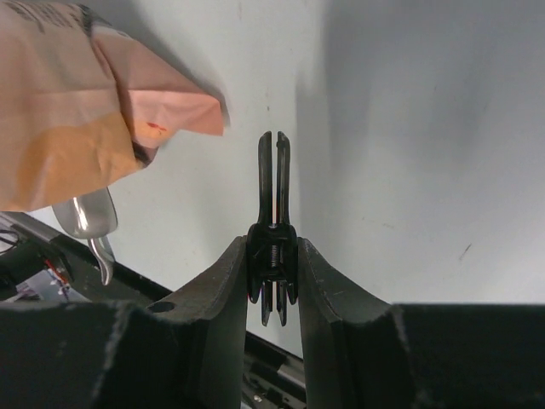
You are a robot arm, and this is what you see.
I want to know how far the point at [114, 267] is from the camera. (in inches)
18.8 in

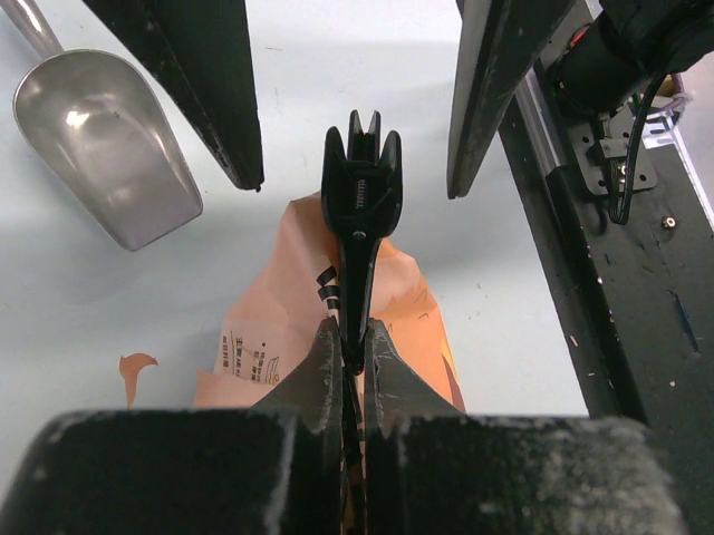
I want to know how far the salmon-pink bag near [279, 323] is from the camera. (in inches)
6.9 in

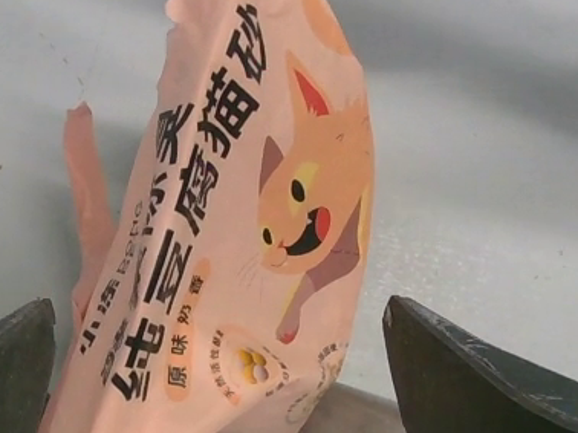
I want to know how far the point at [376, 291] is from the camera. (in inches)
15.3 in

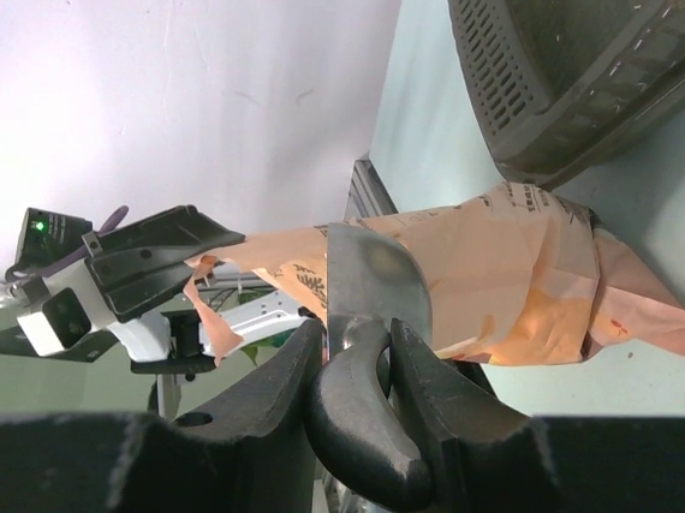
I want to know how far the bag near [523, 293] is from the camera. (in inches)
11.1 in

